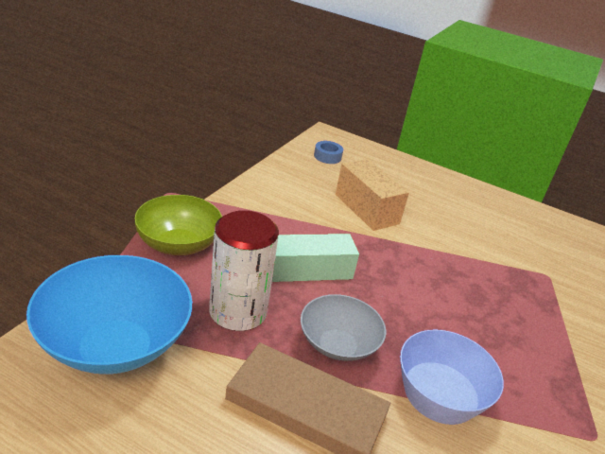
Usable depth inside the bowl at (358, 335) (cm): 3.0
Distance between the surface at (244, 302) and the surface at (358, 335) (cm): 13.7
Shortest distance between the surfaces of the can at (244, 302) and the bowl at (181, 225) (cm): 6.0
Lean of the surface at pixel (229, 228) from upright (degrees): 90
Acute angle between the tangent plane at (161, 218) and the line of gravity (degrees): 46
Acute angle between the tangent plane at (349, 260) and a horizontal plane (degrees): 90
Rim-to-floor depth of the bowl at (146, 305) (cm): 5.6
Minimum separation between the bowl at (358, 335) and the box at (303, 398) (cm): 1.7
